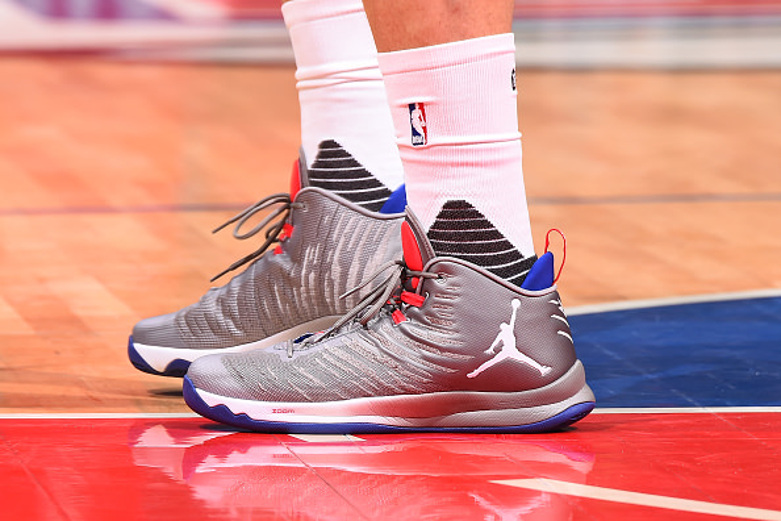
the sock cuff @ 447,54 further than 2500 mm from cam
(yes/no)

no

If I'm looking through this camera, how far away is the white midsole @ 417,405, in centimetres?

approx. 182 cm

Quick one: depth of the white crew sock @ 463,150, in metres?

approx. 1.83 m

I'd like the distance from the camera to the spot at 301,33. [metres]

approx. 2.08 m

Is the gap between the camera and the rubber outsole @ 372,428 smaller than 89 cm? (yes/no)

no

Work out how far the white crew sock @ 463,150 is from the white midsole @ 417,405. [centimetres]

approx. 22 cm

